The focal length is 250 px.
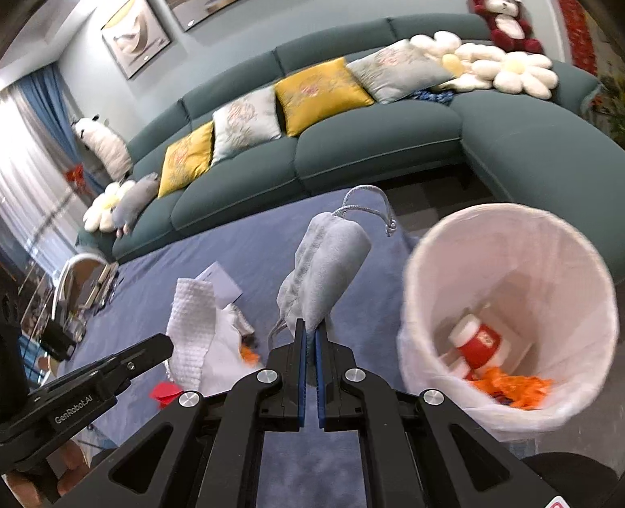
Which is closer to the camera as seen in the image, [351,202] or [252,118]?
[351,202]

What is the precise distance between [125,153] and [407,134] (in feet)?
7.072

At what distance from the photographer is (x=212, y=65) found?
1.239 meters

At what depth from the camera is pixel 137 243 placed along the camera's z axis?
1.232 meters

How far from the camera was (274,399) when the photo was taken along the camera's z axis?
0.231ft

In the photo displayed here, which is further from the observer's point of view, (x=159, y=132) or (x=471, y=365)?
(x=159, y=132)

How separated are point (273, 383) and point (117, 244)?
179.0 cm

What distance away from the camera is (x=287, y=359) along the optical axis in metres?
0.090

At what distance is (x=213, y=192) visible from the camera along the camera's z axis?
3.542ft

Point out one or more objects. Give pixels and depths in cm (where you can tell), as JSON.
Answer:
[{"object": "white-lined bin", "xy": [552, 268]}, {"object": "grey drawstring pouch", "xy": [330, 264], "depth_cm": 11.7}, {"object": "chair", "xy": [79, 284]}]

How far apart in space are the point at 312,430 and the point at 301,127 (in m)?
1.192

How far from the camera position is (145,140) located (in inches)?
59.08

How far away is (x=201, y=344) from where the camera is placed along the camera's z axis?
0.154 meters

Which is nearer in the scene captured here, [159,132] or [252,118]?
[252,118]

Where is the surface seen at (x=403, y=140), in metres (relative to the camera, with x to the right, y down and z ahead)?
(0.344, -0.432, 0.834)

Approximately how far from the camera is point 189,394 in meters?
0.066

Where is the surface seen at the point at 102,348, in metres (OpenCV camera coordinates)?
(-0.612, 0.268, 0.498)

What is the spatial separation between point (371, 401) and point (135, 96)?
2.331 m
